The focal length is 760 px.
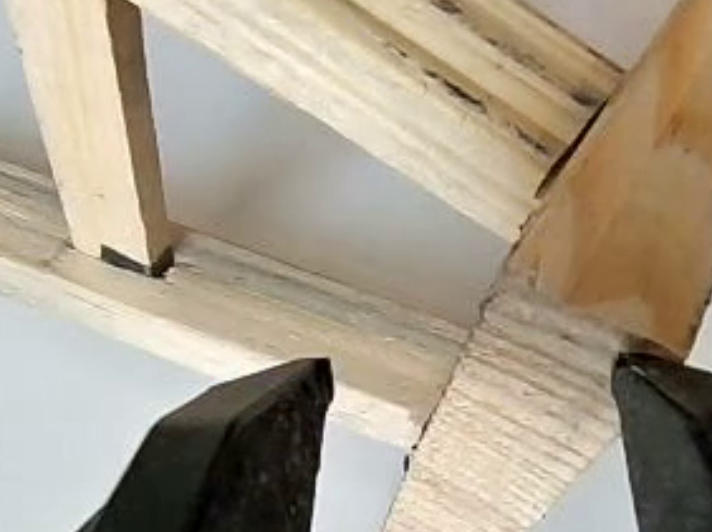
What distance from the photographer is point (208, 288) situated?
0.782 feet

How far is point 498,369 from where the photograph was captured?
0.11 m

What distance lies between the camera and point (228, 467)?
70 mm

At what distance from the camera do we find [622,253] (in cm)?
10.4

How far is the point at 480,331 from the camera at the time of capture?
0.11 meters

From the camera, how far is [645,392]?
81 millimetres

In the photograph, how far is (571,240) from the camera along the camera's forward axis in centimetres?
10.6

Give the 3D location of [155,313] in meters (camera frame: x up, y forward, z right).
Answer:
(-0.015, 0.232, -0.058)

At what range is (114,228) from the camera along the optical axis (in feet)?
0.75

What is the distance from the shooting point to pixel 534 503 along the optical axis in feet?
0.42
